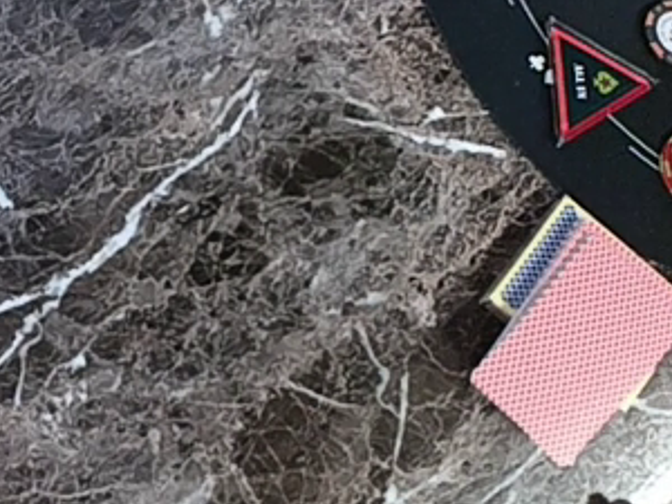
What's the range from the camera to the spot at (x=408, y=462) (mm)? 367 mm
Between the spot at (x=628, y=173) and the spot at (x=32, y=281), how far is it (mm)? 315 mm
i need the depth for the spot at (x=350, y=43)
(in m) 0.395 m
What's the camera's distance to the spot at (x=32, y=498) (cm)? 36.0 cm
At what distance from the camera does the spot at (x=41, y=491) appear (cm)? 36.1 cm
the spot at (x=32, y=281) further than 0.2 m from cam yes
